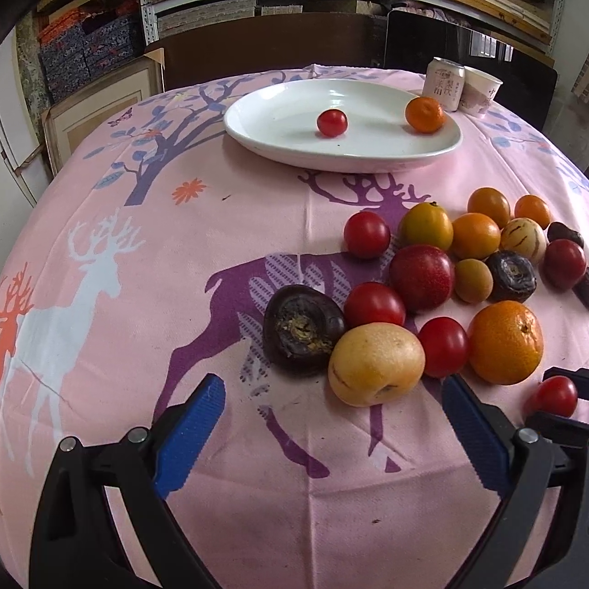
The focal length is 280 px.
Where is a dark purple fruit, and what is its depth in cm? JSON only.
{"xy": [302, 329], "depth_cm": 13.4}
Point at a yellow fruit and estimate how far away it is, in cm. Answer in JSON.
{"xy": [376, 363], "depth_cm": 10.6}
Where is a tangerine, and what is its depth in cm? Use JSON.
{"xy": [424, 114], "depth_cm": 25.4}
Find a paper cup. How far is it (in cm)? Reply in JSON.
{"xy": [481, 95], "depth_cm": 32.1}
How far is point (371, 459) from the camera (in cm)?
11.9
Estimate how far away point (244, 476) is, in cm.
11.0
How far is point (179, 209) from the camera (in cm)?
19.8
